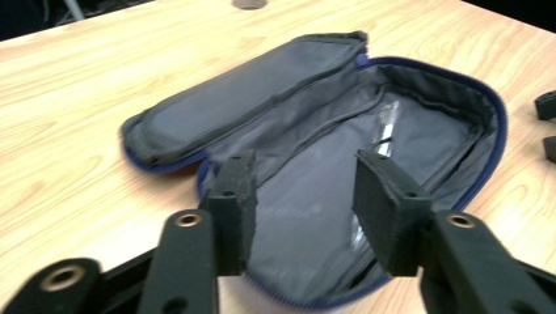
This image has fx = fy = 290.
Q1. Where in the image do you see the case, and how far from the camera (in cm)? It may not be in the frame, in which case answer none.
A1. <421, 124>, 23.1 cm

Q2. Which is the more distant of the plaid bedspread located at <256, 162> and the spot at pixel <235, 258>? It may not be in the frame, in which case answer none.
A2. none

